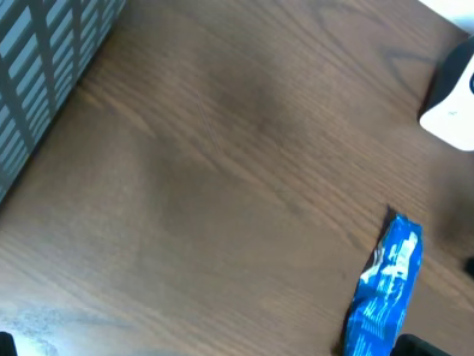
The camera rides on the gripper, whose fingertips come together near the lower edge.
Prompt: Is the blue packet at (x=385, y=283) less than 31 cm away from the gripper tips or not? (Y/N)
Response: N

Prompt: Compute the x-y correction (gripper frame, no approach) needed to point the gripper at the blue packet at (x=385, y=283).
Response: 21.2 cm right, 19.1 cm down

